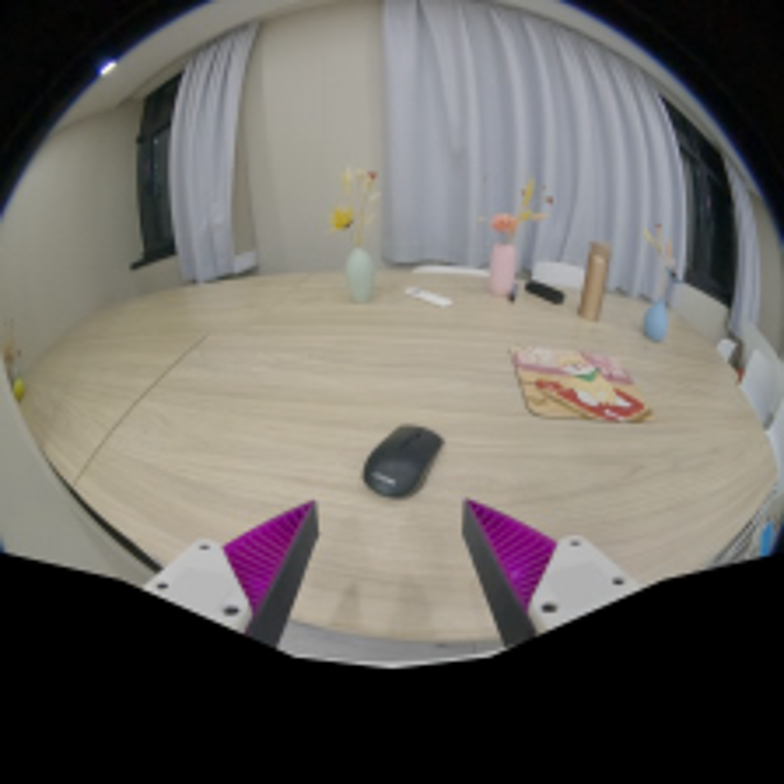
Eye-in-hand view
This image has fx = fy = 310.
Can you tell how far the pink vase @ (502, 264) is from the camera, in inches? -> About 28.5 inches
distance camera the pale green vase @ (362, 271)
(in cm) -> About 67.5 centimeters
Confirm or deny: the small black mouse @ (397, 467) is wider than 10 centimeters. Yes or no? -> No
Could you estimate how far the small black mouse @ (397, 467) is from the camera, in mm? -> About 297 millimeters
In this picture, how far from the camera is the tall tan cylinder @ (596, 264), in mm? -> About 592 millimeters
